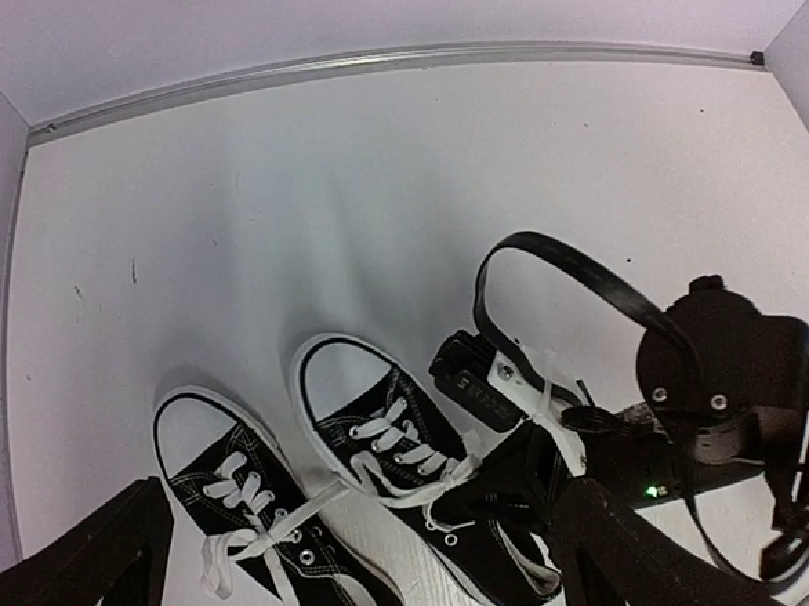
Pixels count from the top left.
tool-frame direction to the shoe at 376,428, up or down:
down
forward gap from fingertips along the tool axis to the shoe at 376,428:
173 millimetres
